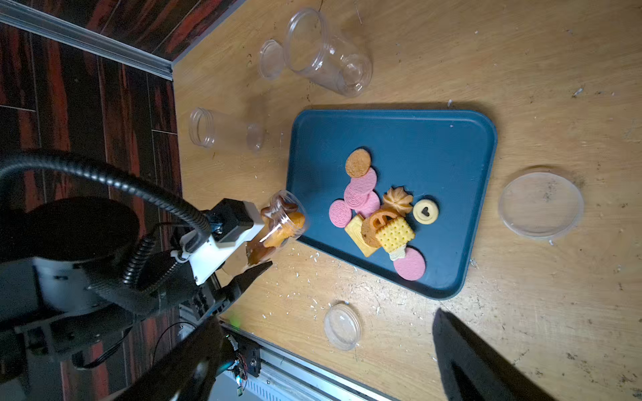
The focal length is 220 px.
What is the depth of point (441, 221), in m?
0.285
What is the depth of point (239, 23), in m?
0.499
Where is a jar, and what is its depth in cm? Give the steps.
Pixel: (284, 215)
Edges: (246, 244), (301, 205)
Apparent size = √((301 - 246)² + (244 - 205)²) = 67 px
Real size ≈ 8.7 cm
Depth = focal length × real size / apparent size = 220 × 8.7 / 67 = 28.6 cm
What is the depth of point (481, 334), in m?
0.270
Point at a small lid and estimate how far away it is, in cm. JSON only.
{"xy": [271, 54], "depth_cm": 44.7}
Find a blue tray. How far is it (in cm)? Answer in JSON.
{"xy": [431, 149], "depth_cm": 28.7}
